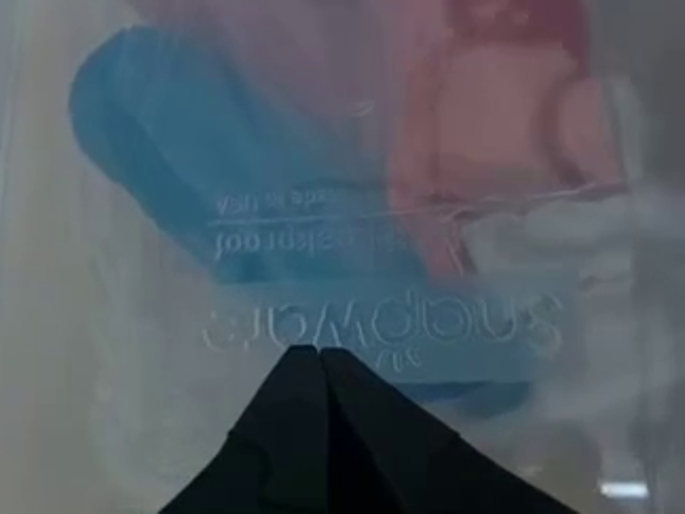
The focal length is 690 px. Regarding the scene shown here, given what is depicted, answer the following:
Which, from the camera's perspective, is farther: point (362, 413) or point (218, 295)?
point (218, 295)

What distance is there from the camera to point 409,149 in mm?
197

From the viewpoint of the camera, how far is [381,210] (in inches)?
7.61

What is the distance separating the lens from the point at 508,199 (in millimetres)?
193

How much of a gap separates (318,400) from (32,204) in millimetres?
157

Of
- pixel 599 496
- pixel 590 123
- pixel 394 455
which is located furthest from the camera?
pixel 590 123

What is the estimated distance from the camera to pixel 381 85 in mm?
203

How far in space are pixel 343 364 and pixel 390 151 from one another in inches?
4.25

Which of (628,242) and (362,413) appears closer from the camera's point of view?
(362,413)

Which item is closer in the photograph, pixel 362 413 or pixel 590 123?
pixel 362 413

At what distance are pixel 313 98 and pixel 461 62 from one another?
44mm

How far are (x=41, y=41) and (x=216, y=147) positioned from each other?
0.245ft

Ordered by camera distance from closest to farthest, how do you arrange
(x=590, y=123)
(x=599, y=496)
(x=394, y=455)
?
(x=394, y=455) < (x=599, y=496) < (x=590, y=123)

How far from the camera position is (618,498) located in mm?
173

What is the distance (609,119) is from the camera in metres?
0.199

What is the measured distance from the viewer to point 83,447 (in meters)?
0.187

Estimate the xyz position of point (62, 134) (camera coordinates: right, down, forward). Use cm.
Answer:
(-9.0, -3.9, 21.0)

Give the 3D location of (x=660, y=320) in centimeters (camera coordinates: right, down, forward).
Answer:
(8.1, 1.6, 18.5)

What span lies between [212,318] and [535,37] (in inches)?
4.85

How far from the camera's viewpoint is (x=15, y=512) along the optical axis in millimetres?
183

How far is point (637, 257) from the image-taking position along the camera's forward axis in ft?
0.621

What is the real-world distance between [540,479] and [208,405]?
3.43 inches

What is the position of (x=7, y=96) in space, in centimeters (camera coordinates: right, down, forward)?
(-11.0, -5.3, 21.4)
